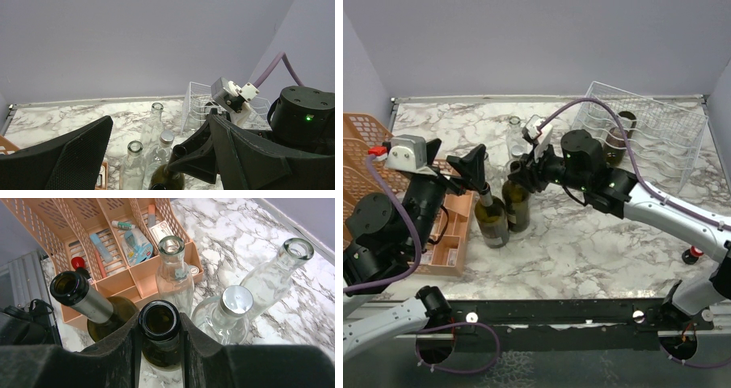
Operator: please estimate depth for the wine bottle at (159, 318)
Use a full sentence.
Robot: Along the camera's viewing axis, the wine bottle at (159, 318) is 132 millimeters out.
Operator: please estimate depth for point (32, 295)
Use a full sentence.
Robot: Relative to the camera, point (32, 295) sits at a depth of 479 millimeters.
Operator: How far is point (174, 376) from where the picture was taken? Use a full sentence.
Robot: Along the camera's viewing axis, point (174, 376) is 364 millimeters out.
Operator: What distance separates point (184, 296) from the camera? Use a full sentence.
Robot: The camera is separated from point (184, 296) by 252 millimeters.
